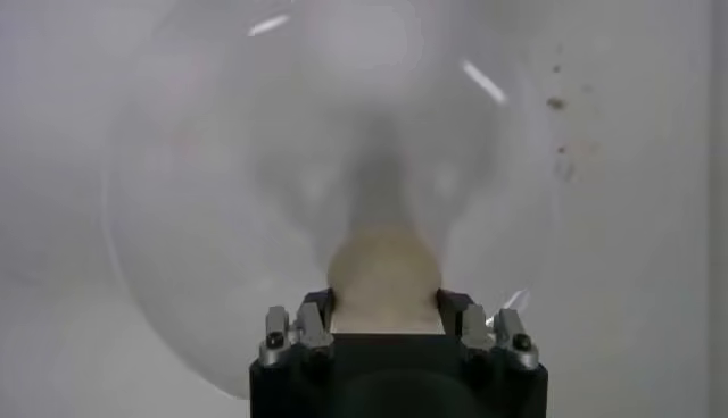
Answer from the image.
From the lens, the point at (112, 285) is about 10.3 inches away.
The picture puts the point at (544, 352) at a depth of 12.2 inches.
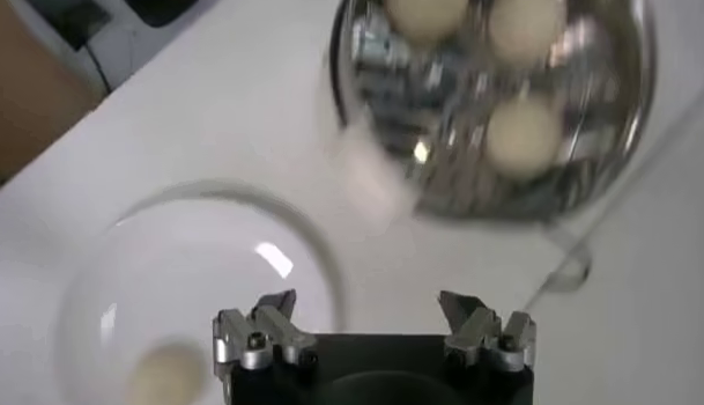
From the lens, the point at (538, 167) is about 14.6 inches away.
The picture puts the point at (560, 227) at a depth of 22.7 inches.
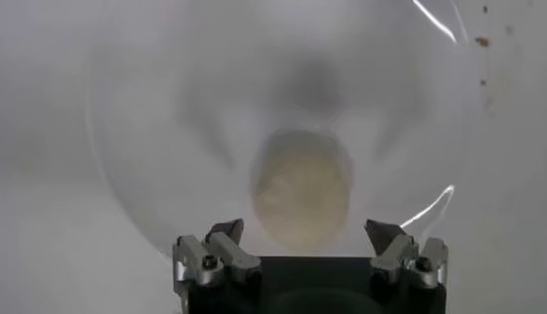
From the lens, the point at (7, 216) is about 10.3 inches away.
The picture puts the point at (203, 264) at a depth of 5.6 inches.
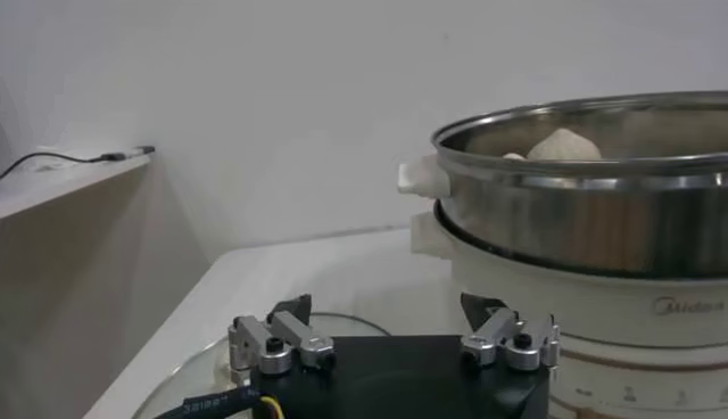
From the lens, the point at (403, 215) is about 28.1 inches away.
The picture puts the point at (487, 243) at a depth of 11.2 inches.
